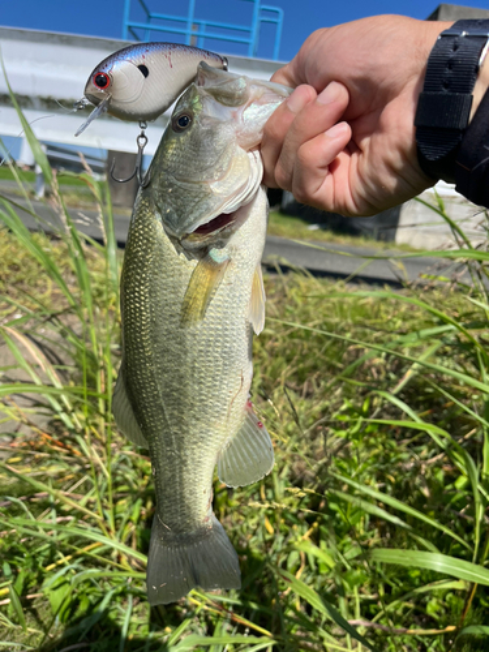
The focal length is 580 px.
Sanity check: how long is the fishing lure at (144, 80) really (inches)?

2.8 inches

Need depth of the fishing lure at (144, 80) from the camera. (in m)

0.256 meters

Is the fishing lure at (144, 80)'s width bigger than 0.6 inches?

yes

